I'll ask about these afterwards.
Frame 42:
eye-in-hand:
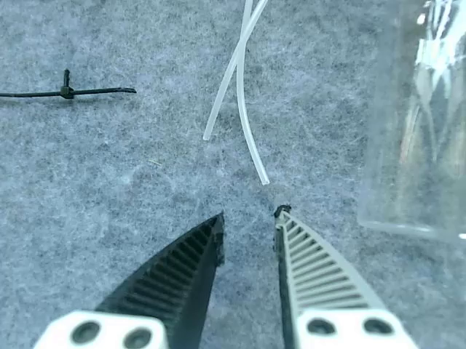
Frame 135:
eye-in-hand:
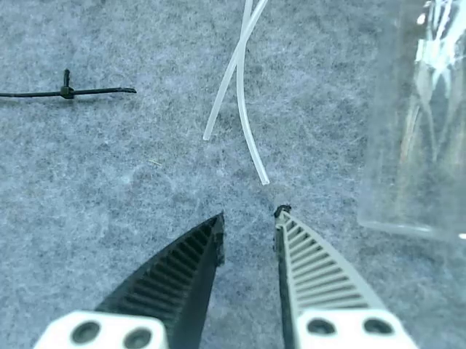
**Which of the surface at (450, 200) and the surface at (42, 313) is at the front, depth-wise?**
surface at (450, 200)

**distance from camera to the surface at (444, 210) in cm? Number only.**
12.5

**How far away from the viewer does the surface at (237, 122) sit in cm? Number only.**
14.2

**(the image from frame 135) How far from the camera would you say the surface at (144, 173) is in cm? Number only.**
14.7

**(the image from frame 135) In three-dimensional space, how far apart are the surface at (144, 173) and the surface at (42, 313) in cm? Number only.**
7.9

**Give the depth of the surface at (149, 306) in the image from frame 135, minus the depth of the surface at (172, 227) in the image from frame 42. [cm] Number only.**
-5.6

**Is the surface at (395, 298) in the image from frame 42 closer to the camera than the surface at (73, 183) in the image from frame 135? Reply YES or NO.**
YES.

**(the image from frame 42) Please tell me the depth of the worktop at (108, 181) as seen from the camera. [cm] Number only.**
15.0

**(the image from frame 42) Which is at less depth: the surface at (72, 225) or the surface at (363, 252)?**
surface at (363, 252)

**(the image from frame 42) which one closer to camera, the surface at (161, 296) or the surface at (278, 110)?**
surface at (161, 296)

